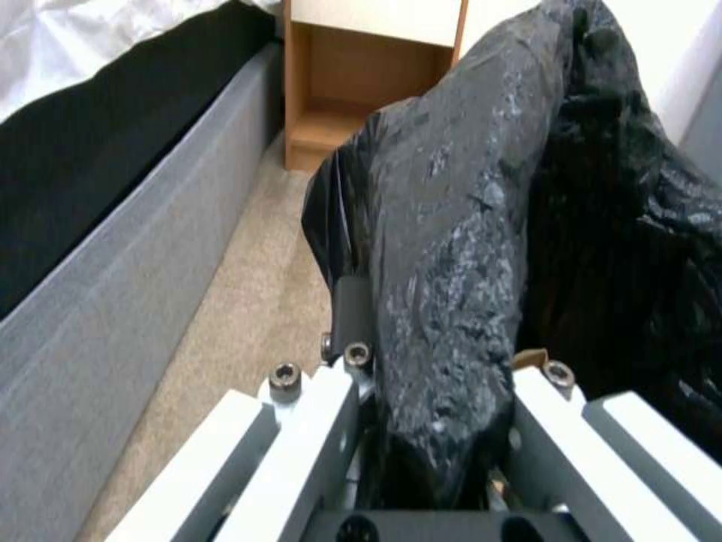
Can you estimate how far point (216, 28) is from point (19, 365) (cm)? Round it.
Just about 55 centimeters.
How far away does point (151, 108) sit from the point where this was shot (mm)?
Estimated at 495 millimeters.
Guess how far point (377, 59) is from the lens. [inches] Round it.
I'd say 45 inches.
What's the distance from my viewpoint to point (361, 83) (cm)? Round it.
About 117 centimeters from the camera.
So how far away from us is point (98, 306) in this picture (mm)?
Somewhere near 376 millimeters.
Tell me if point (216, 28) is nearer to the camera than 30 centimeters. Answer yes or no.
no
